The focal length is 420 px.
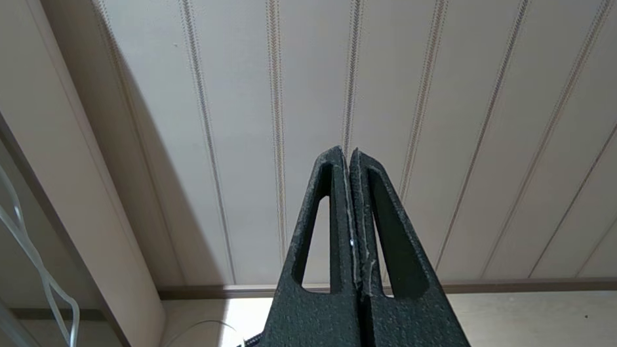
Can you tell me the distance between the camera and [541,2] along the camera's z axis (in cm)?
53.9

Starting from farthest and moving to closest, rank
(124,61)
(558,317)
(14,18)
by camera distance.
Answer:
(558,317) > (124,61) > (14,18)

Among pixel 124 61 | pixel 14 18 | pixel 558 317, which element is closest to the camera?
pixel 14 18

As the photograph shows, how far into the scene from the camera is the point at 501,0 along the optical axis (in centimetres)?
53.9

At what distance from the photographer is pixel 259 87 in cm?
63.7

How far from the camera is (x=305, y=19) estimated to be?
1.846ft

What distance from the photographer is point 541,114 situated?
2.151 feet

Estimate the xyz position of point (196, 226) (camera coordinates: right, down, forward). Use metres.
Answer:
(-0.229, 0.108, 0.851)

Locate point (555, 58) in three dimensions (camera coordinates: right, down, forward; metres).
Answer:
(0.349, -0.164, 0.592)

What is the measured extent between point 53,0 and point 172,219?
433 millimetres

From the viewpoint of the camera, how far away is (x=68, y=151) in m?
0.601

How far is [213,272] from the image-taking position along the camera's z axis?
37.35 inches

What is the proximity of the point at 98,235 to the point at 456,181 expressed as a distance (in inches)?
24.42

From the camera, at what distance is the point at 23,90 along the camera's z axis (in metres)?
0.503

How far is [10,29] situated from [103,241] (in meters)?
0.345

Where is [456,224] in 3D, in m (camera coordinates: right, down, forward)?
(0.295, 0.103, 0.836)

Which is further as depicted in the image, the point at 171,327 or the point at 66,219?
the point at 171,327

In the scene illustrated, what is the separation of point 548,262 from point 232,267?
2.300ft

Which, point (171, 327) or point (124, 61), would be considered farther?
point (171, 327)

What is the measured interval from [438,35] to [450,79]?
75 mm

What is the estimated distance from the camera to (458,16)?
21.85 inches

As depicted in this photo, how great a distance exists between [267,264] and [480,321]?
19.14 inches

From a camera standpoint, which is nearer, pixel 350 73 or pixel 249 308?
pixel 350 73
